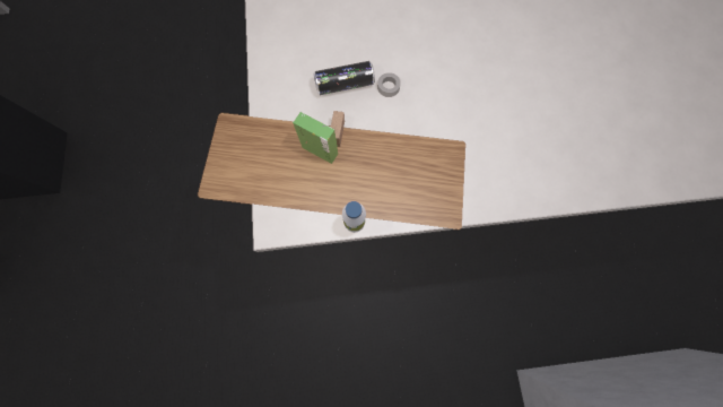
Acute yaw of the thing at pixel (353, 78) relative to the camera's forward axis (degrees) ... 76 degrees
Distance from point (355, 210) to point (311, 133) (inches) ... 6.8 inches
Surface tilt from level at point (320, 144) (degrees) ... 89 degrees
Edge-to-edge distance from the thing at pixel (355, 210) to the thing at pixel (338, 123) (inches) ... 5.9 inches
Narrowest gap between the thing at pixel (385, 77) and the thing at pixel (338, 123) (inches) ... 4.3 inches
